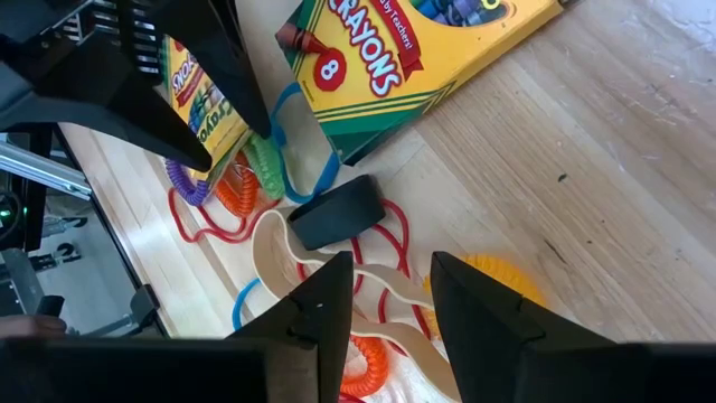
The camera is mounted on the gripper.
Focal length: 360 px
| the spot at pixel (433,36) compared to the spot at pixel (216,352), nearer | spot at pixel (216,352) |
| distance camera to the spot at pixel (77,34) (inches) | 8.1 |
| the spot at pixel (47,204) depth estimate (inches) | 19.6 |
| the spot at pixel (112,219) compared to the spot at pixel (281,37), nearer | spot at pixel (281,37) |
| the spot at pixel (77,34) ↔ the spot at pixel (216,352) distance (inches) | 9.9 |
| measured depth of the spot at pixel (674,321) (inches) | 4.4 |
